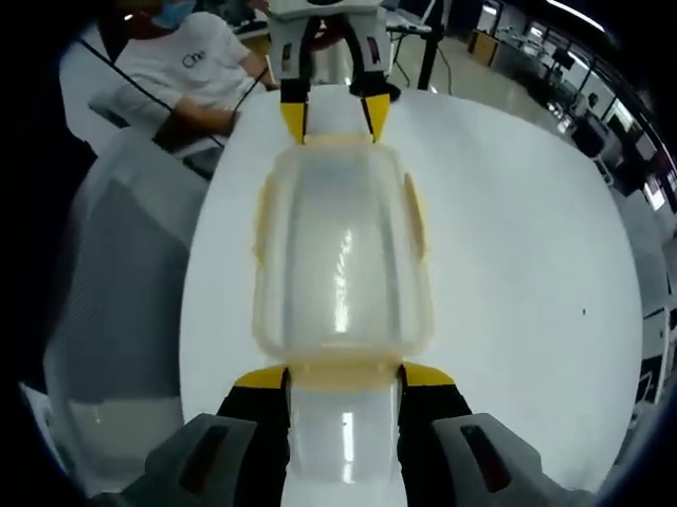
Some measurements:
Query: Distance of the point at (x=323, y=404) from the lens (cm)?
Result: 18.4 centimetres, roughly.
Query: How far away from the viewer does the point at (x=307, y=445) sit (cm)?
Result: It's 16.6 centimetres away.
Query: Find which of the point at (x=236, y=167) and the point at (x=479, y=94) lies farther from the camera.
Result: The point at (x=479, y=94) is deeper.
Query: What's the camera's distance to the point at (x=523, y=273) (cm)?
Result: I'd say 22.5 centimetres.
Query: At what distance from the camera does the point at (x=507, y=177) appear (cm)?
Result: About 28.1 centimetres.
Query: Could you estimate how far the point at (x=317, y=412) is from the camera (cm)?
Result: 18.0 centimetres from the camera.
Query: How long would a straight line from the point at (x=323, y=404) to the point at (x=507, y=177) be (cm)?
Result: Close to 41.5 centimetres.
